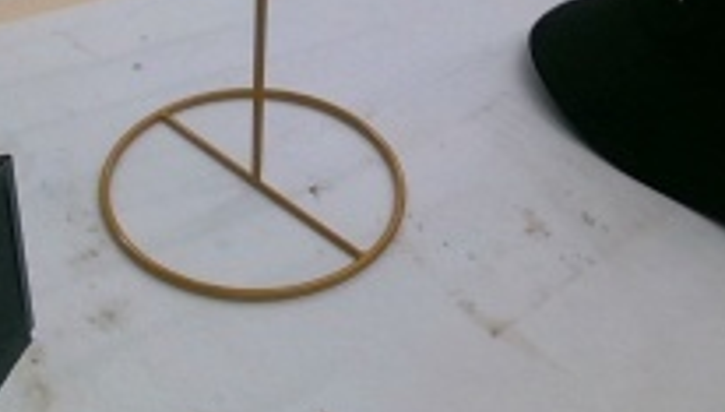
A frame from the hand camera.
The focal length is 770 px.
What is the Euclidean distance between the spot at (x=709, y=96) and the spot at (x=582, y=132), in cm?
7.1 cm.
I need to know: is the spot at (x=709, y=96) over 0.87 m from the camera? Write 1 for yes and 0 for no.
0
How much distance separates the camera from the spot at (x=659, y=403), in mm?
338 mm.
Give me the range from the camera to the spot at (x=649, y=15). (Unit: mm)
460 mm.
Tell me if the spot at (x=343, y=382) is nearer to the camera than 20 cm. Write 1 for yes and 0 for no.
0
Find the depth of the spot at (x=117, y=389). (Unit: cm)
31.2 cm.
